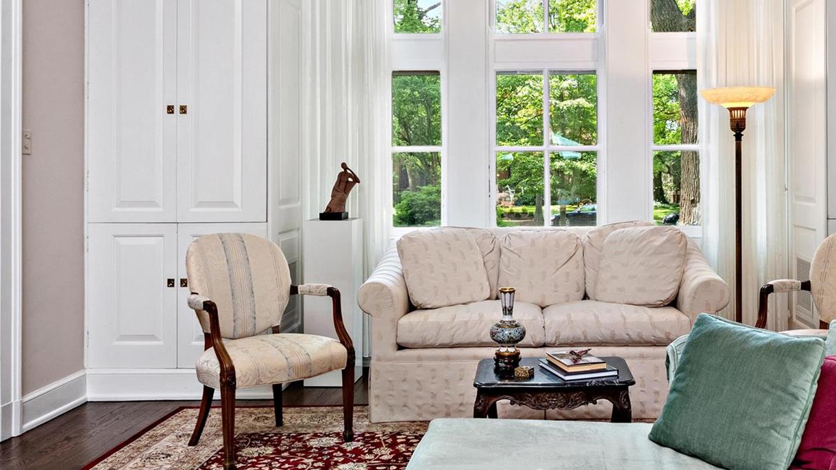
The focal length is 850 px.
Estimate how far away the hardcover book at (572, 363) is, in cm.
347.2
